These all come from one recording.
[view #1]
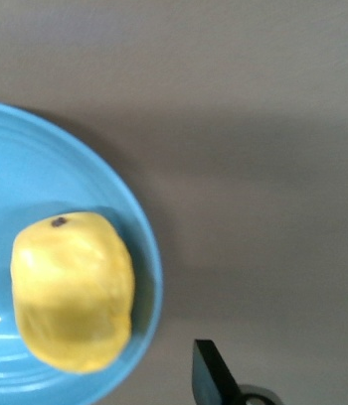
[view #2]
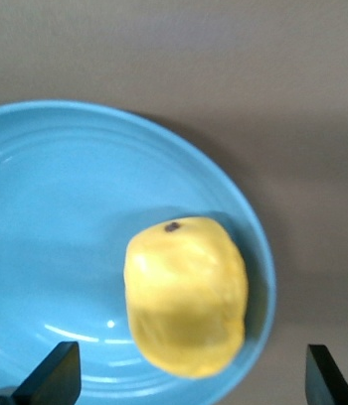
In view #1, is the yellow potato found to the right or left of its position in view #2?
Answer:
Left
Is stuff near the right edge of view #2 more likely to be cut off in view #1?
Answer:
No
